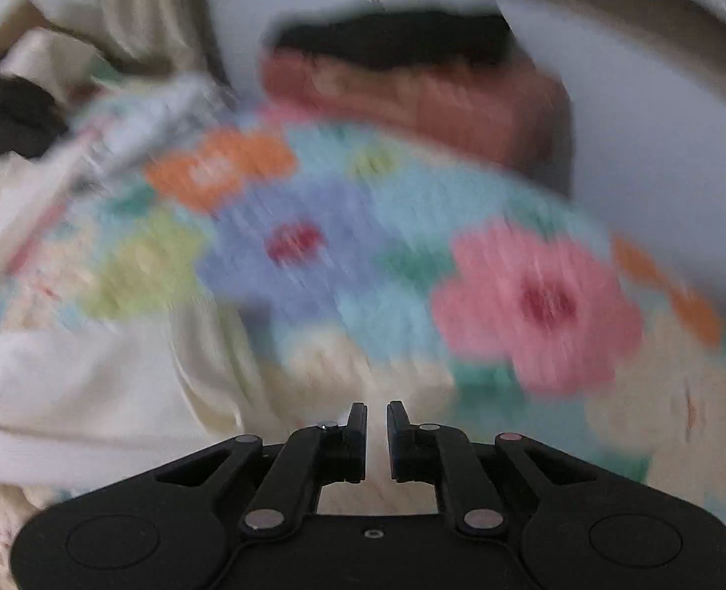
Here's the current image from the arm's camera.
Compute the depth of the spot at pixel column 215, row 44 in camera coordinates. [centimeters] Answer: 96.6 centimeters.
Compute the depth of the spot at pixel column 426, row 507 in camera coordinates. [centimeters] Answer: 18.5 centimeters.
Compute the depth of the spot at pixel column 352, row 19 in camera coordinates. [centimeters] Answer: 40.0 centimeters.
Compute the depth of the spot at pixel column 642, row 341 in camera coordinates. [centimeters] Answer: 23.4 centimeters.
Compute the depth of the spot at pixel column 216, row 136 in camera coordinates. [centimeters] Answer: 42.9 centimeters.
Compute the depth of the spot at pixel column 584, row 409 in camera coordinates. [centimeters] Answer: 20.9 centimeters.
